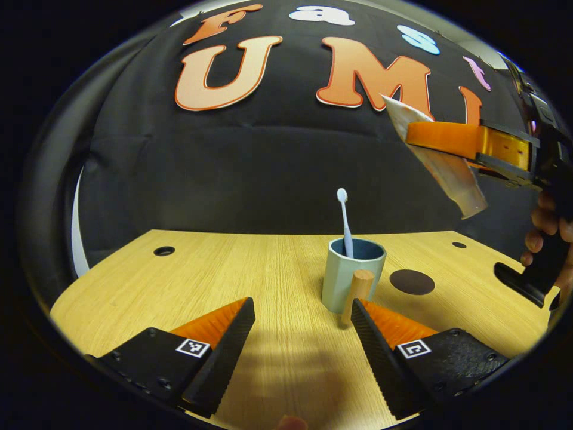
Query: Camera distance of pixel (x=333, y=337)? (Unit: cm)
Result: 19.3
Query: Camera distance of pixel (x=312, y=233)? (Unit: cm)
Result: 54.2
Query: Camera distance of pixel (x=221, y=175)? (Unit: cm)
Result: 46.9
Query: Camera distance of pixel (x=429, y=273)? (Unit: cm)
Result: 31.9
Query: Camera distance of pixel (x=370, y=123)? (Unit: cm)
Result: 42.0
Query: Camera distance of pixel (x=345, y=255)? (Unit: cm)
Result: 27.7
